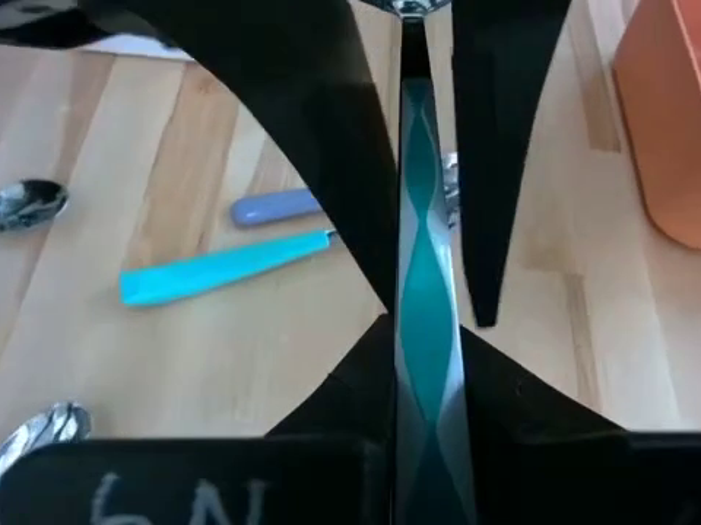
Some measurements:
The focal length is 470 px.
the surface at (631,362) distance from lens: 25.2 cm
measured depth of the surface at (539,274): 27.0 cm
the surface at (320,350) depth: 24.6 cm
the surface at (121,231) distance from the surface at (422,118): 22.4 cm
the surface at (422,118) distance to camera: 9.3 cm
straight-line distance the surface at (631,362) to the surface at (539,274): 6.8 cm
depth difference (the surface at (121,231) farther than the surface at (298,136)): 19.1 cm
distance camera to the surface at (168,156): 28.9 cm
